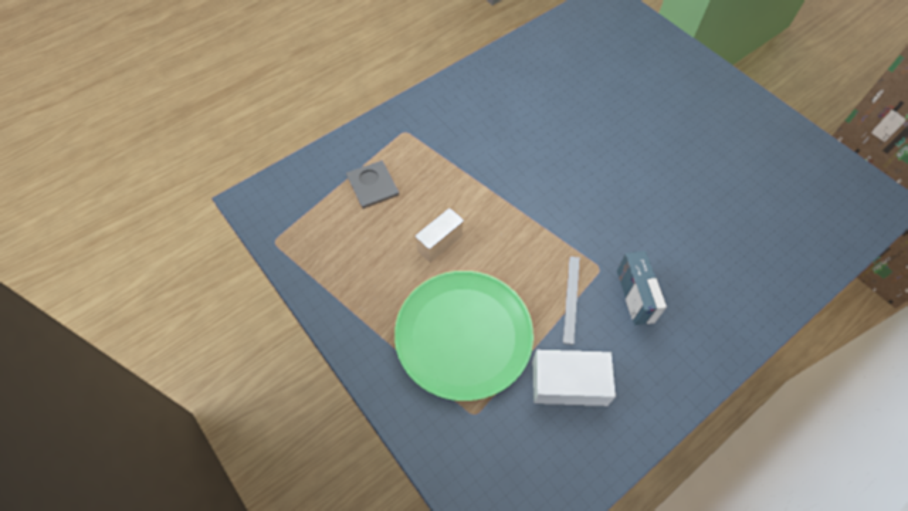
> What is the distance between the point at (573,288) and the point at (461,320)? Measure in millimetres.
163
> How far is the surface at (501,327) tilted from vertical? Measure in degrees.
90
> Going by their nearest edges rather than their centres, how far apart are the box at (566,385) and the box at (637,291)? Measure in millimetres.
72
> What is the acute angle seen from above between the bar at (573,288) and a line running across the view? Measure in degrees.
81
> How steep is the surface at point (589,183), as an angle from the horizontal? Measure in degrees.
0
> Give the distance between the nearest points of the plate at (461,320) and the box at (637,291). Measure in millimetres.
140
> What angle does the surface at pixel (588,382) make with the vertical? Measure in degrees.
90
